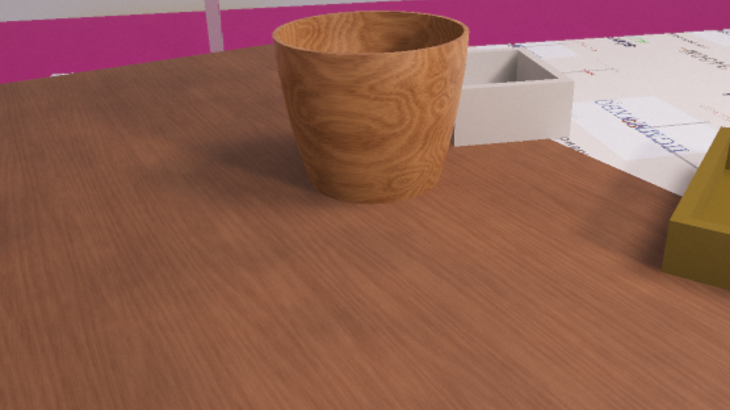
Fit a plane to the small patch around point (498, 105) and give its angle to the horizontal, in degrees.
around 90 degrees
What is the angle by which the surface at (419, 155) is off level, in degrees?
around 78 degrees
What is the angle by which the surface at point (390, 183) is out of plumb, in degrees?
around 14 degrees
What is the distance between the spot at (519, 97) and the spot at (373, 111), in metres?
around 0.132 m
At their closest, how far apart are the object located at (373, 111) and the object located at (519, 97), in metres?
around 0.018 m
